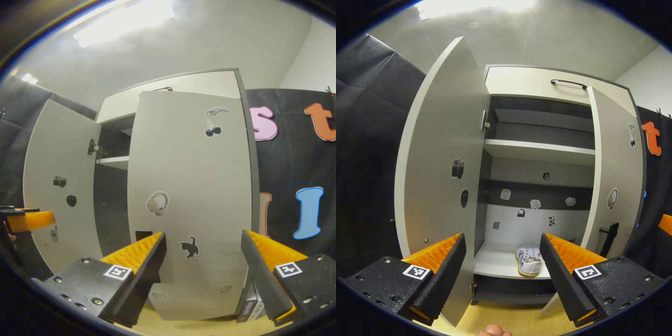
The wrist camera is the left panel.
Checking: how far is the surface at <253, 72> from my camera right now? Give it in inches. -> ~48.3 in
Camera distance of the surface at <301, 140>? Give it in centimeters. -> ~47.7 cm
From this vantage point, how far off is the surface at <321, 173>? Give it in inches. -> ~15.7 in
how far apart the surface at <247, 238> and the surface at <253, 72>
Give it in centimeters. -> ~198.5 cm
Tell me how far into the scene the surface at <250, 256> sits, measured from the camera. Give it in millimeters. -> ~98 mm
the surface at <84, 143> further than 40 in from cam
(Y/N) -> N
